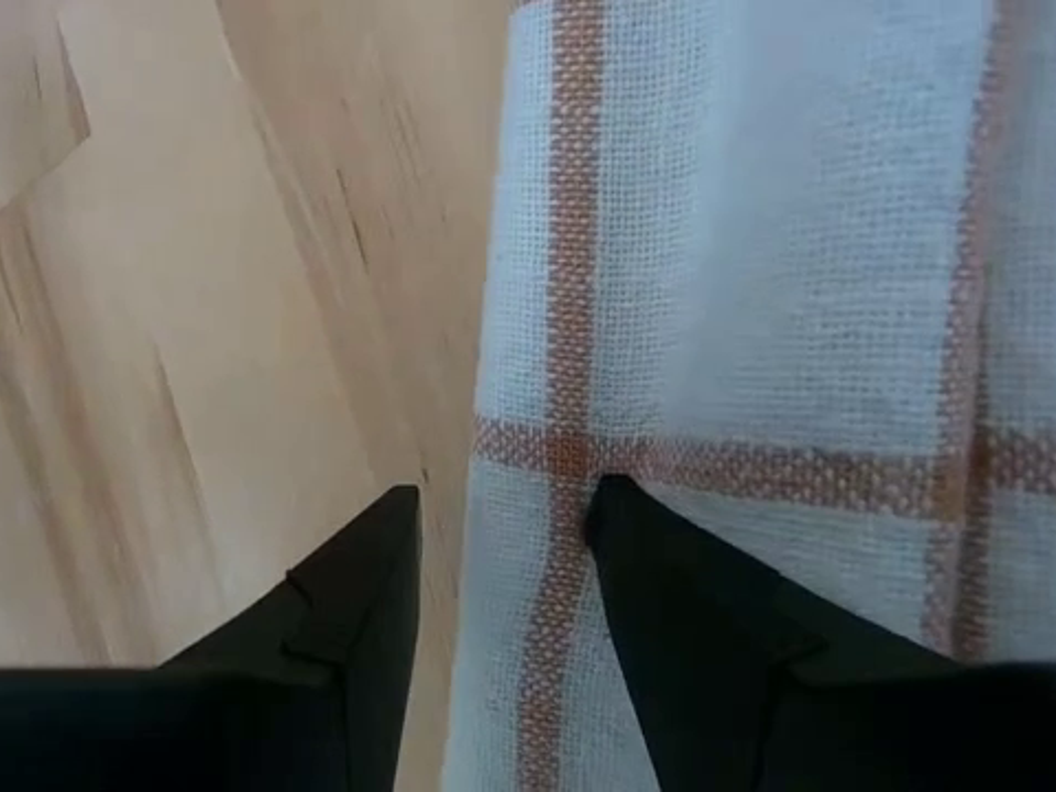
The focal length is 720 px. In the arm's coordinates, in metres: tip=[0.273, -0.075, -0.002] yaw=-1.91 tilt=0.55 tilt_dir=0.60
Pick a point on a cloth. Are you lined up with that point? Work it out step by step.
Cloth: at (819, 293)
Going straight down, the gripper lands at: (524, 515)
Offset right in the picture ≈ 0.041 m
Offset up in the picture ≈ 0.032 m
Picture right, in the arm's axes = (cos(yaw), sin(yaw)) = (cos(-1.91), sin(-1.91)) = (-0.333, -0.943)
Picture up, in the arm's axes = (-sin(yaw), cos(yaw)) = (0.943, -0.333)
Move = offset right × picture right + offset up × picture up = 0.041 × (-0.333, -0.943) + 0.032 × (0.943, -0.333) = (0.017, -0.049) m
Target = tip + move = (0.273, -0.075) + (0.017, -0.049) = (0.290, -0.124) m
Length of the move = √(0.017² + (-0.049)²) = 0.052 m
Lined up (within 0.02 m)? 0.052 ≥ 0.02, so no
